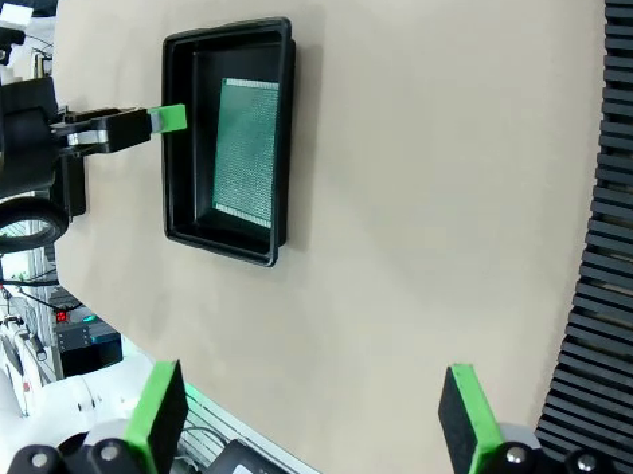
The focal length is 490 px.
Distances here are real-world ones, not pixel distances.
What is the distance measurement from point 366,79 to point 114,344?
7.492 ft

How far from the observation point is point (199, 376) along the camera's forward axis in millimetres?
524

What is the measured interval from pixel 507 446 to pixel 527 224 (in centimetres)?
18.9

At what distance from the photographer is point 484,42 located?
0.841 ft

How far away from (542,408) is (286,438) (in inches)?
10.49

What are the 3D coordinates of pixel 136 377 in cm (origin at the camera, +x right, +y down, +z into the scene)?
(-35.7, 28.0, 87.8)

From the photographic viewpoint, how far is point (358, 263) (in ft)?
1.131

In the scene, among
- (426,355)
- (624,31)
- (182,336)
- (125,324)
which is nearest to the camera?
(624,31)

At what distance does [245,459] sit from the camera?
0.698 m

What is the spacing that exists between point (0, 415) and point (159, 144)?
58.2 cm

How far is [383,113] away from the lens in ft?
1.027

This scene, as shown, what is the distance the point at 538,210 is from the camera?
0.815 ft

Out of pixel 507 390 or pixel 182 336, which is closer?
pixel 507 390

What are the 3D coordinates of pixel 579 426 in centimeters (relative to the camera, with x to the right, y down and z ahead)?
(14.2, 10.1, 21.6)

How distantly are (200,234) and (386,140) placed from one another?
0.208 meters

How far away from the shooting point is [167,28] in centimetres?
49.6

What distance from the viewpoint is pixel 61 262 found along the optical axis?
870 mm

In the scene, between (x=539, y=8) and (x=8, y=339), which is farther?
(x=8, y=339)

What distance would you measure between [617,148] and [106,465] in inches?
9.23

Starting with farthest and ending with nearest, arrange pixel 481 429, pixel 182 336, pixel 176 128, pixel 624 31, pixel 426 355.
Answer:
pixel 182 336 → pixel 176 128 → pixel 426 355 → pixel 624 31 → pixel 481 429

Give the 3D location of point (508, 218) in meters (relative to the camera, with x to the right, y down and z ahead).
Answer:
(0.111, -0.011, 0.262)

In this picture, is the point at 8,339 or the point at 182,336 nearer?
the point at 182,336

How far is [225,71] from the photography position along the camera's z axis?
1.363ft
